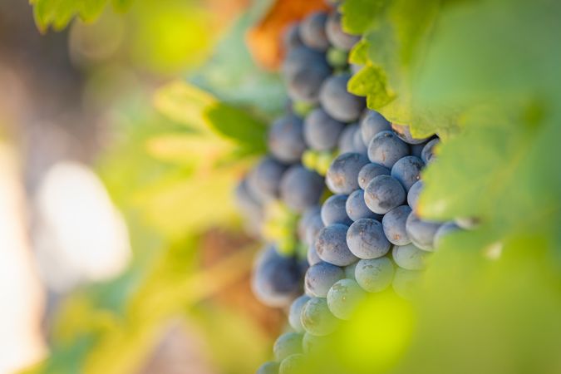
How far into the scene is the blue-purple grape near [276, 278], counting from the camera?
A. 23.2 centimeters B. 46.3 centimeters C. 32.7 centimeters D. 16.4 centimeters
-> C
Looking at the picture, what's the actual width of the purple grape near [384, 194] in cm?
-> 1.1 centimeters
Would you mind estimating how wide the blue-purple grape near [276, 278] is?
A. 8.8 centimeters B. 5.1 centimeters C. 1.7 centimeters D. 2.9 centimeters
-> C
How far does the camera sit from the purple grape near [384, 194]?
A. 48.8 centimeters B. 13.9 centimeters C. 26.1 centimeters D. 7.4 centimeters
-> C
